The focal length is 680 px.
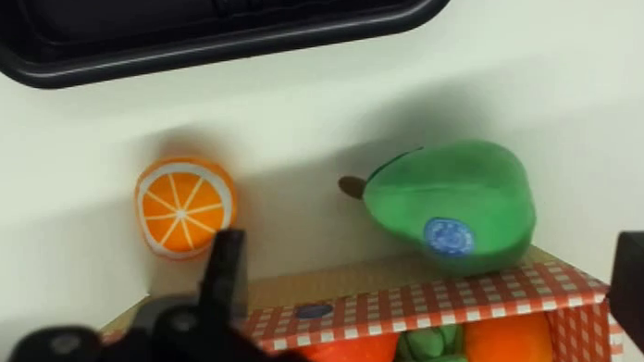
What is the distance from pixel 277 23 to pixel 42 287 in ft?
0.731

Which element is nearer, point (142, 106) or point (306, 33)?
point (306, 33)

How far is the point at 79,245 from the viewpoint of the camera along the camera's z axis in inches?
15.70

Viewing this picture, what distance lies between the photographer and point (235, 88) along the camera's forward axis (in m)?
0.359

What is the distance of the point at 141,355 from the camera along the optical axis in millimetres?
112

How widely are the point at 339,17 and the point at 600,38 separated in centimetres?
13.4

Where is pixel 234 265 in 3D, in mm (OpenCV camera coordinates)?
(-18, 17, 138)

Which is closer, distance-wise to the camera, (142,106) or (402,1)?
(402,1)

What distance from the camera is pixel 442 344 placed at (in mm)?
356

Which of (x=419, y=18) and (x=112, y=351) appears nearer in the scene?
(x=112, y=351)

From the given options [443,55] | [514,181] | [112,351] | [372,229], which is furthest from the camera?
[372,229]

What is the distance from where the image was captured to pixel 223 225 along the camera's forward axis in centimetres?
35.0

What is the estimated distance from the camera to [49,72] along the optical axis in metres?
0.332

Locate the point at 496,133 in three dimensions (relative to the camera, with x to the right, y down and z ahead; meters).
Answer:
(0.093, -0.025, 0.367)

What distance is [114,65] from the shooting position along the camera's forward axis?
0.331 meters

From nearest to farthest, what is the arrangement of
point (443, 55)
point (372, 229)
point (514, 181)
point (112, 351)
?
1. point (112, 351)
2. point (514, 181)
3. point (443, 55)
4. point (372, 229)

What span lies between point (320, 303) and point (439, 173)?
0.088 metres

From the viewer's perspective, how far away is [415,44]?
0.348 meters

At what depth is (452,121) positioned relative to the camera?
365 mm

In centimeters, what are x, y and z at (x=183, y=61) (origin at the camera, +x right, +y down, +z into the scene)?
(-6.8, -5.9, 33.0)

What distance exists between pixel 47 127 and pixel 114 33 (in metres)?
0.067

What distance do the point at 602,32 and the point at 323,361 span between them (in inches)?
8.52

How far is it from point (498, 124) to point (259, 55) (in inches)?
5.23
